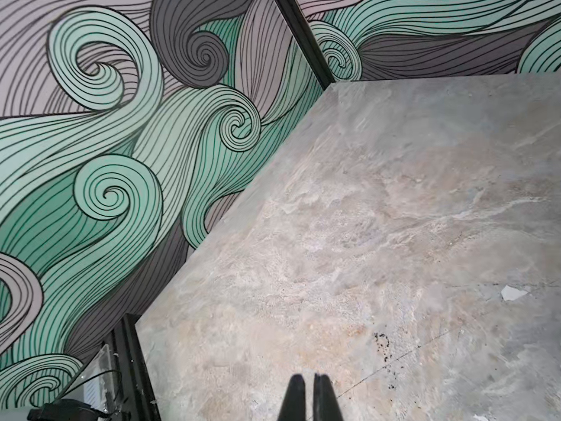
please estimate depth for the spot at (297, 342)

Around 15.1 inches.

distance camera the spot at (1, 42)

Around 19.8 inches.

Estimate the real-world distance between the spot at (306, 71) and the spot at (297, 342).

Around 25.3 inches.

